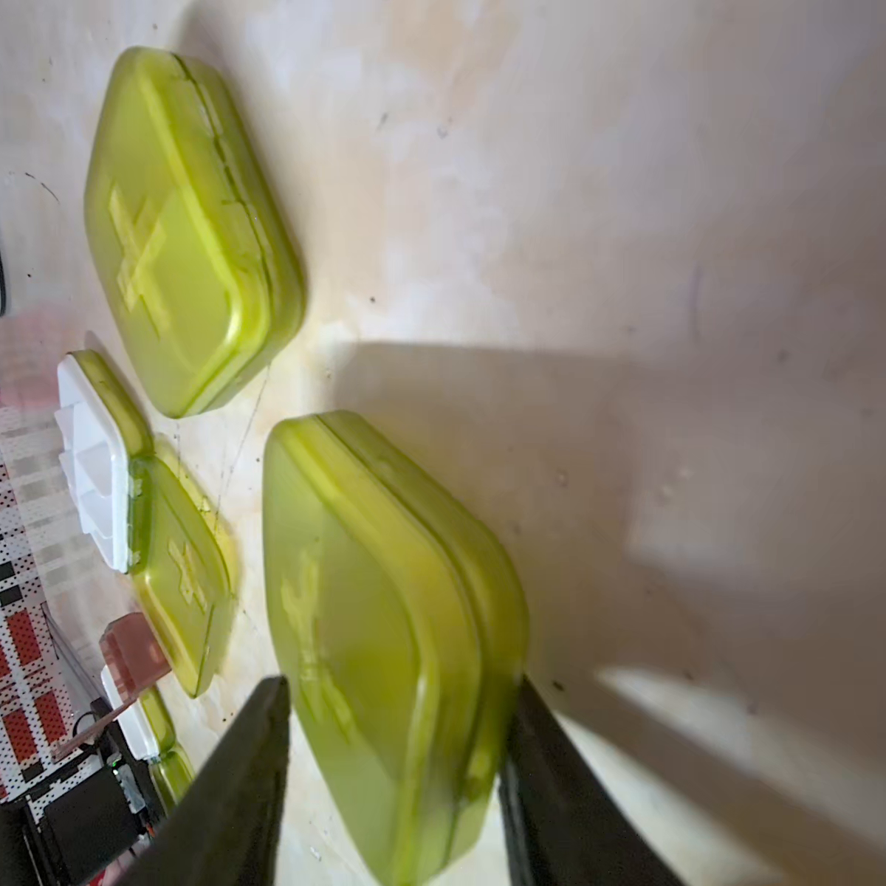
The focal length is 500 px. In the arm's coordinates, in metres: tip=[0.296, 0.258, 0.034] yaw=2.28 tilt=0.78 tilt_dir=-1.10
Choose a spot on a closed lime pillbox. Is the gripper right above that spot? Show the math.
Closed lime pillbox: at (376, 598)
Spot straight below the gripper: (388, 718)
Error right in the image: about 0.002 m
Error up in the image: about 0.029 m
Image right, in the arm's axes = (cos(yaw), sin(yaw)) = (cos(2.28), sin(2.28)) = (-0.651, 0.759)
Image up, in the arm's axes = (-sin(yaw), cos(yaw)) = (-0.759, -0.651)
Move = error right * image right + error up * image up = 0.002 * (-0.651, 0.759) + 0.029 * (-0.759, -0.651) = (-0.023, -0.017) m
Goal = tip + move = (0.296, 0.258) + (-0.023, -0.017) = (0.273, 0.241) m
Distance to move = sqrt((-0.023)^2 + (-0.017)^2) = 0.029 m
Lined up (within 0.02 m)? 0.029 >= 0.02, so no
